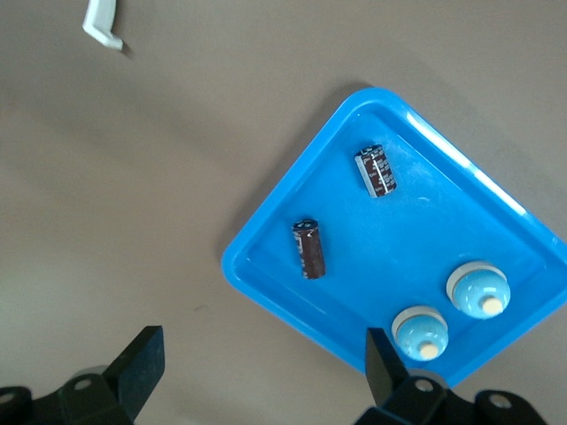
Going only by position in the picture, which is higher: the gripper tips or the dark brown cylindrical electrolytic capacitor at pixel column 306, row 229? The dark brown cylindrical electrolytic capacitor at pixel column 306, row 229 is higher in the picture.
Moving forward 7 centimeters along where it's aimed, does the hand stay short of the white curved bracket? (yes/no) Yes
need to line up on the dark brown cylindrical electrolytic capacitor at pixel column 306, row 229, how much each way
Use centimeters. To line the gripper up with the dark brown cylindrical electrolytic capacitor at pixel column 306, row 229, it should move 3.1 centimeters to the right and 3.1 centimeters up.
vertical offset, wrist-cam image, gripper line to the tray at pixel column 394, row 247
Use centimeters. In the gripper's frame, the tray sits relative to its pointing line, up or down, at 0.6 centimeters up.
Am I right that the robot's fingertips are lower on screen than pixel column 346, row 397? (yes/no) No.
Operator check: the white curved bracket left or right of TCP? Horizontally, the white curved bracket is offset from the gripper to the left.
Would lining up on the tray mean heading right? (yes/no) Yes
